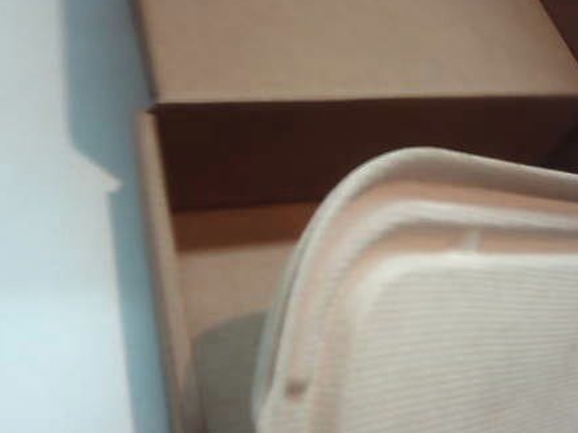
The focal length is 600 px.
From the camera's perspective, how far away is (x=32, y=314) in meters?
0.221

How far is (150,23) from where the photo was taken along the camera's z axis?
0.776 feet

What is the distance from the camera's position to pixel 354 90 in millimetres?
241

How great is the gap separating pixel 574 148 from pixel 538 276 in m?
0.178

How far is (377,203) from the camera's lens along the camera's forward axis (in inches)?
4.40

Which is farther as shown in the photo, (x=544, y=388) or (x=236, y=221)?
(x=236, y=221)

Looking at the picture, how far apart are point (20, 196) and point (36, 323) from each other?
5.8cm

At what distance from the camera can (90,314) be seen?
0.225 m

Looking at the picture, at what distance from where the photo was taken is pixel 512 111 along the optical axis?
0.857ft

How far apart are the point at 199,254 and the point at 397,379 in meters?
0.152

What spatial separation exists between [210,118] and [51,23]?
0.140 metres

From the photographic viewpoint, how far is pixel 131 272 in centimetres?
23.8

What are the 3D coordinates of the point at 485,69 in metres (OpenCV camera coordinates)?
(0.088, -0.066, 0.265)

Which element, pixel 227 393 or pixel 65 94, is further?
pixel 65 94

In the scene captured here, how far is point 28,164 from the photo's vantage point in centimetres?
25.9

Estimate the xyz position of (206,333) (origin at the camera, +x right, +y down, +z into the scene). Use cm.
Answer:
(-3.1, 4.4, 22.8)

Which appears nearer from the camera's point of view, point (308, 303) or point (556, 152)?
point (308, 303)

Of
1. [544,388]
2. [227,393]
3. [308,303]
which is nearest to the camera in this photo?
[308,303]

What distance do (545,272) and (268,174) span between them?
0.456ft

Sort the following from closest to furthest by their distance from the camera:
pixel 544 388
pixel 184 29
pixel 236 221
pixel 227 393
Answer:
pixel 544 388
pixel 227 393
pixel 184 29
pixel 236 221

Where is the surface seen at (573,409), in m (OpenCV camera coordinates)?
(0.068, 0.046, 0.140)

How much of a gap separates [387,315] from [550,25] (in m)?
0.245

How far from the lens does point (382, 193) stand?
0.113 m
